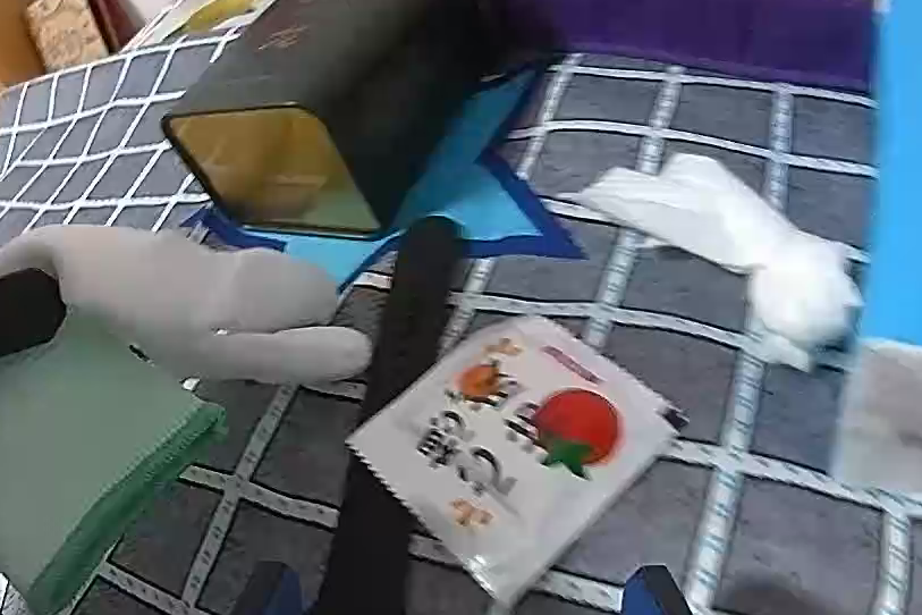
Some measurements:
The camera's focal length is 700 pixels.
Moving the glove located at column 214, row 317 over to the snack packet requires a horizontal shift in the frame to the right.
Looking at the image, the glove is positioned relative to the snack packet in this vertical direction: up.
